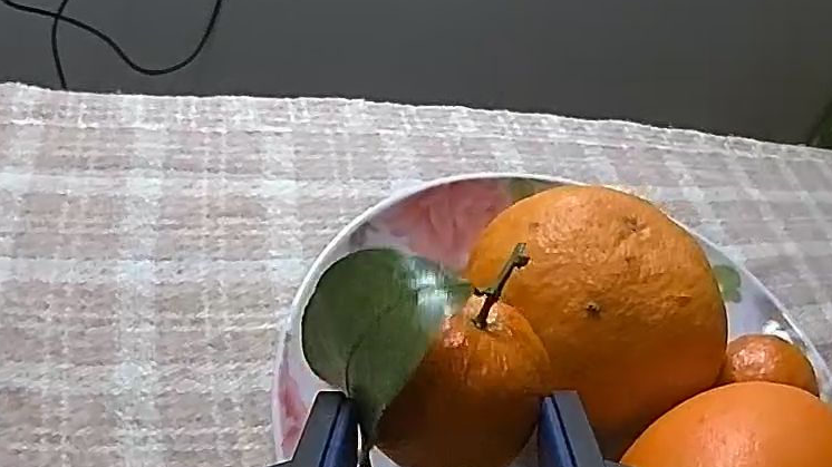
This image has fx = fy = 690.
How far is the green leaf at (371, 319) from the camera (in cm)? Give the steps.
Physical size ≈ 2.7 cm
Edges: (327, 382), (416, 256)
Apparent size = √((416 - 327)² + (382 - 256)²) = 154 px
Distance = focal length · physical size / apparent size = 690 · 2.7 / 154 = 12.1 cm
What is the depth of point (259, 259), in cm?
21.7
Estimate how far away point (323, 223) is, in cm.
23.7
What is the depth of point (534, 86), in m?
0.684
